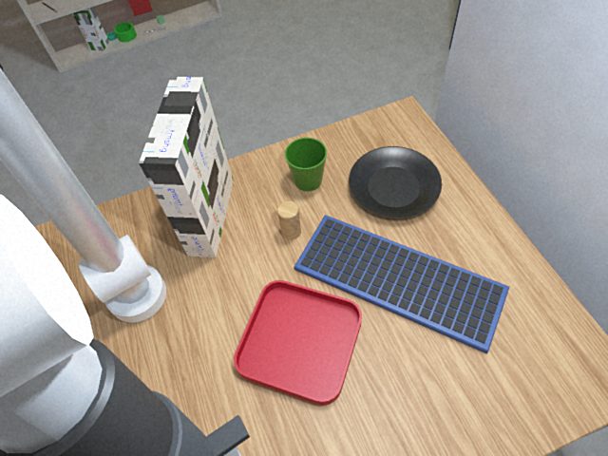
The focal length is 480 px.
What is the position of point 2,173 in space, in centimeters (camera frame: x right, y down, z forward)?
(-123.4, -22.3, 196.7)

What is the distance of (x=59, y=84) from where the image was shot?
225.8cm

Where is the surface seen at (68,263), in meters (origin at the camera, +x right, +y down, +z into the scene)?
(-0.456, 0.069, 0.933)

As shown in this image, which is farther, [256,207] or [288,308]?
[256,207]

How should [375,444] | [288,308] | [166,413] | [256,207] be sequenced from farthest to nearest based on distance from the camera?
[256,207], [288,308], [375,444], [166,413]

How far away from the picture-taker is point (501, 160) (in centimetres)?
104.4

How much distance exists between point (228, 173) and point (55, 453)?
780 millimetres

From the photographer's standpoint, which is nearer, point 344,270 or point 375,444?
point 375,444

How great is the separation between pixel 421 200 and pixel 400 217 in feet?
0.222

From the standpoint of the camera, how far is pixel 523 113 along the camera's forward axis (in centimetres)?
92.2

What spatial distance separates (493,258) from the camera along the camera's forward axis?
880mm

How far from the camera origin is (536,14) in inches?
31.75

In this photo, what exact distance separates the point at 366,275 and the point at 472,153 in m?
0.482

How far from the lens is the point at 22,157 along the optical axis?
0.574m

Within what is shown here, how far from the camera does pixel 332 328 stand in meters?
0.823

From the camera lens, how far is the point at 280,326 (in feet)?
2.727

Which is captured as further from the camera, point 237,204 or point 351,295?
point 237,204

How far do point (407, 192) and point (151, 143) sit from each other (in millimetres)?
506

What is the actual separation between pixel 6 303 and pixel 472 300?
761mm

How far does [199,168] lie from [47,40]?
1.945 metres

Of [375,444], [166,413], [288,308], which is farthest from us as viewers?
[288,308]

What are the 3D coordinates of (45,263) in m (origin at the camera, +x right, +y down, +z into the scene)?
(-0.120, 0.017, 0.224)

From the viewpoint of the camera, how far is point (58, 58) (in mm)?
2344
